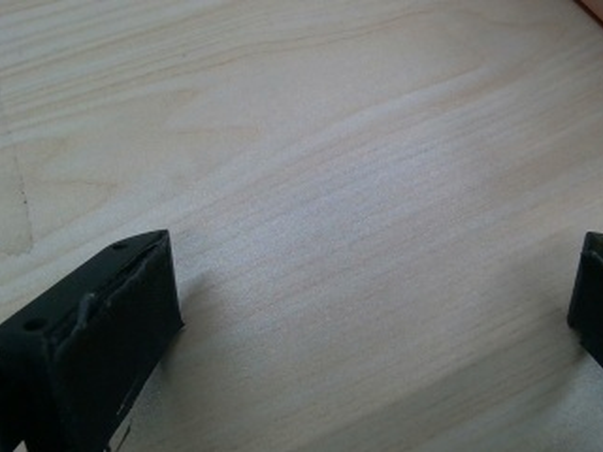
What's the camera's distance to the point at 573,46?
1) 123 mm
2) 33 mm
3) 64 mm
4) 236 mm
1
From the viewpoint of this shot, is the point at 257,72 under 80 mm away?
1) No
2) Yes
1
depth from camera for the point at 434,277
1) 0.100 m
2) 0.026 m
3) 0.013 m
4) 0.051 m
1
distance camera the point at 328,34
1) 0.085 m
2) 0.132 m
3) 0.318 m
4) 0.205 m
2
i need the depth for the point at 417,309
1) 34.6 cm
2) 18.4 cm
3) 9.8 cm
3
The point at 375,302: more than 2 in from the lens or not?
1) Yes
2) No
1
